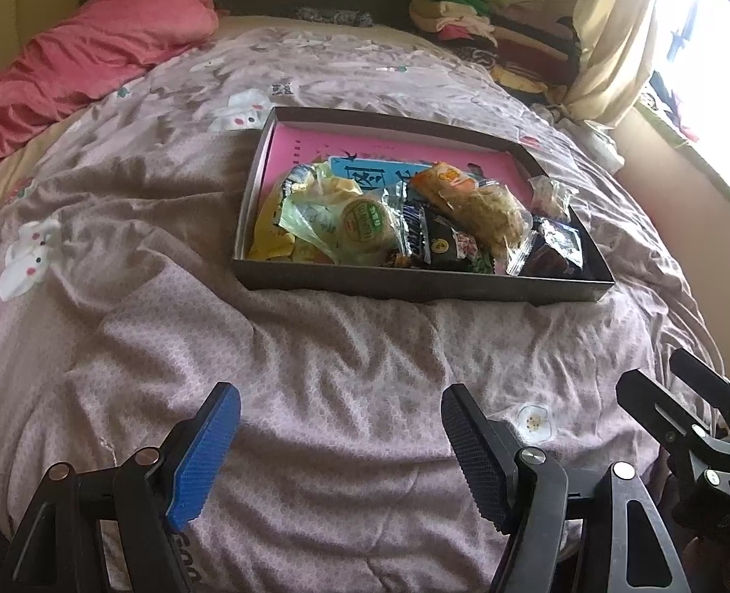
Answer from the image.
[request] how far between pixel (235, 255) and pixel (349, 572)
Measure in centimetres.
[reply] roughly 18.0 cm
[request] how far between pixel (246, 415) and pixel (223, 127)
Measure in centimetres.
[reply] roughly 30.0 cm
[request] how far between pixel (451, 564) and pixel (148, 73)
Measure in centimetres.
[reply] roughly 82.0 cm
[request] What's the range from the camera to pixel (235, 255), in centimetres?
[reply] Its depth is about 17.9 cm.
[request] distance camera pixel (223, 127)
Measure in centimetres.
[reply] It's about 30.5 cm away.
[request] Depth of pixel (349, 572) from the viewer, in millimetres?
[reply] Depth: 124 mm.
